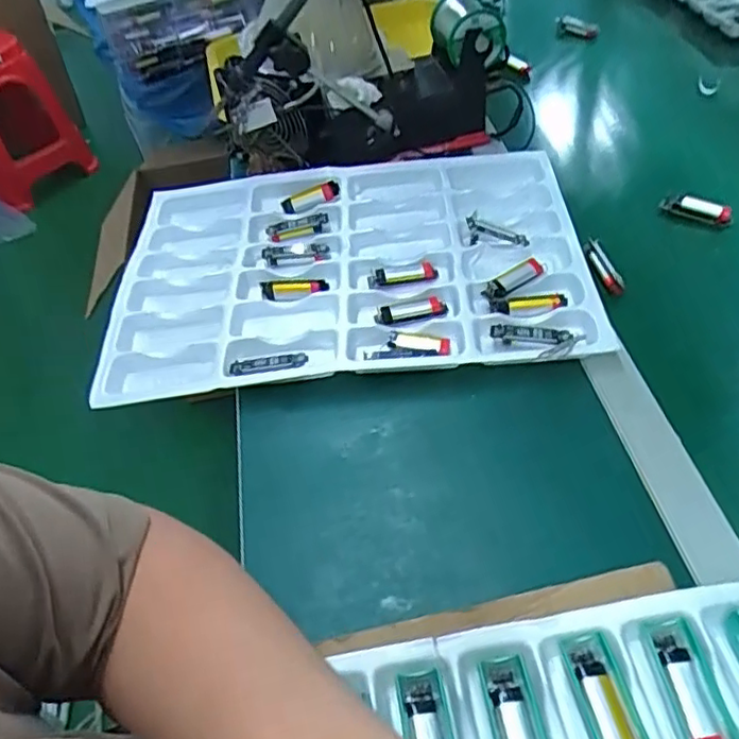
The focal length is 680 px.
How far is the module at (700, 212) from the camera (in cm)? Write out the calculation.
Endpoints: (662, 201), (732, 218)
True size ≈ 7.5 cm
Size in the image = √((732 - 662)² + (218 - 201)²) = 72 px
Depth = focal length × true size / size in the image = 680 × 7.5 / 72 = 70.8 cm
